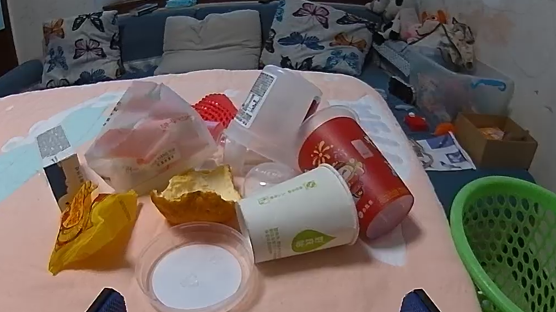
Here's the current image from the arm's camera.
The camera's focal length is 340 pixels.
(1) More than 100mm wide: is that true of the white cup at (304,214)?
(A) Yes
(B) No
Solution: B
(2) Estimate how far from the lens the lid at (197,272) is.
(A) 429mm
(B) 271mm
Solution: B
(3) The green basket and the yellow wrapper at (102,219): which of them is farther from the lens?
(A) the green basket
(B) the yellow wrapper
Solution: A
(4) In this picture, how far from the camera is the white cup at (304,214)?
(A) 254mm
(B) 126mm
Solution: A
